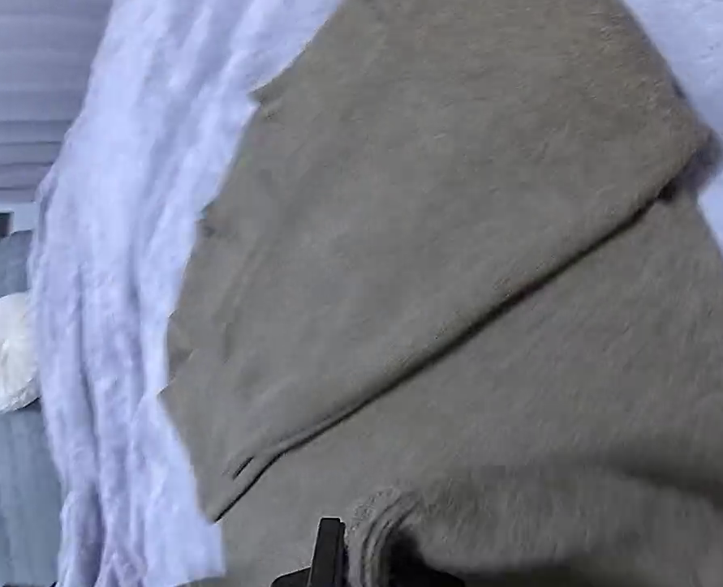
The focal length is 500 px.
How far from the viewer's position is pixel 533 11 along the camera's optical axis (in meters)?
0.15

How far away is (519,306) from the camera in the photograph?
0.16m

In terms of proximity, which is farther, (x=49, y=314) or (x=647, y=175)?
(x=49, y=314)

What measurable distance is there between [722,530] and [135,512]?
78.9cm

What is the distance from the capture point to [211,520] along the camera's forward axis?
1.239 ft

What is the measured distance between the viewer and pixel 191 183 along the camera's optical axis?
0.44 meters

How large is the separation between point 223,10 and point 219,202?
174 mm

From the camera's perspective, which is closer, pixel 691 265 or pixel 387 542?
pixel 387 542

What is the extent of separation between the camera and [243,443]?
1.016 ft

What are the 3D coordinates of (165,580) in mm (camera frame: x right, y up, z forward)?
(-280, -385, 570)

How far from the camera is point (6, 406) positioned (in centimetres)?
118.0

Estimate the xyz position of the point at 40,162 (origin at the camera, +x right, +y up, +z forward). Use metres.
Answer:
(-1.472, 0.702, 1.939)

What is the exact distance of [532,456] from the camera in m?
0.15

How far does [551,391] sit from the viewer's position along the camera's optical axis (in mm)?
148

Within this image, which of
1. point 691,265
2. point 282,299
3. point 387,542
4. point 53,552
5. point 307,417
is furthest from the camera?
point 53,552

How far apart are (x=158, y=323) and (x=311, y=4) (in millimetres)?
375

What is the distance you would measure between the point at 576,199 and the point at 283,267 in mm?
182

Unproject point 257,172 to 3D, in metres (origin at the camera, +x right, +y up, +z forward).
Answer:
(-0.069, 0.084, 0.327)

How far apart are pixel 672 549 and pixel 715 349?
0.05 meters

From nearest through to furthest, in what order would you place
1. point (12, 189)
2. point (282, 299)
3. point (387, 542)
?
point (387, 542) → point (282, 299) → point (12, 189)

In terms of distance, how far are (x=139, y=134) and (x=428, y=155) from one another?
565 millimetres

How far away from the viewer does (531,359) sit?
15.5cm

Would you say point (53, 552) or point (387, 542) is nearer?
point (387, 542)
